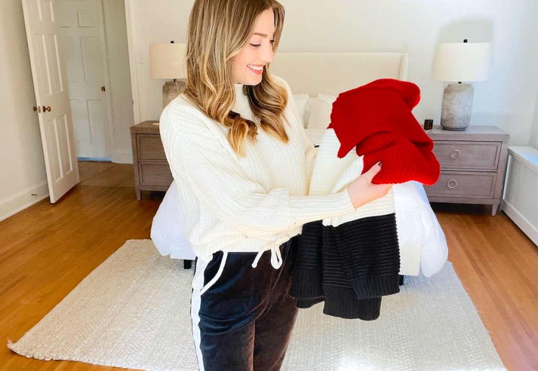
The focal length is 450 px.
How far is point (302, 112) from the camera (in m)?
3.848
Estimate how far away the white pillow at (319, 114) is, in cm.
374.2
